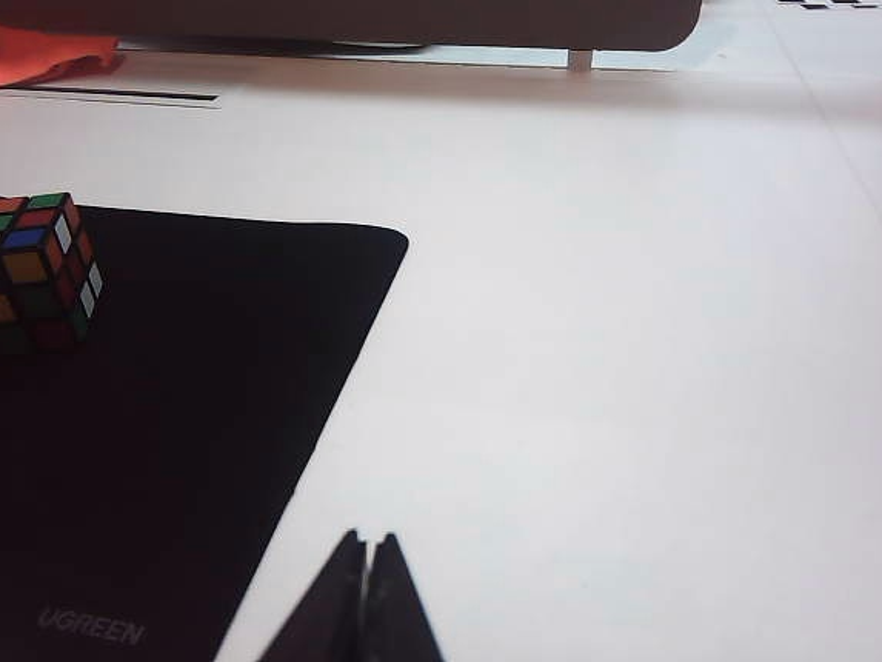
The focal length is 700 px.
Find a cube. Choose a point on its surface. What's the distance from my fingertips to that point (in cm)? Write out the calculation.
Where the fingertips would meet: at (374, 562), depth ≈ 9.6 cm
Cube: at (19, 270), depth ≈ 31.3 cm
Forward = object depth - fingertip depth = 31.3 - 9.6 = 21.7 cm
Right of the fingertips ≈ -17.8 cm
Down from the fingertips ≈ -4.6 cm
Straight-line distance = sqrt(forward^2 + right^2 + down^2) = sqrt(21.7^2 + (-17.8)^2 + (-4.6)^2) = 28.4 cm
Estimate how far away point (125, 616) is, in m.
0.225
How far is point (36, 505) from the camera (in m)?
0.263
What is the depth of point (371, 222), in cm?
44.7
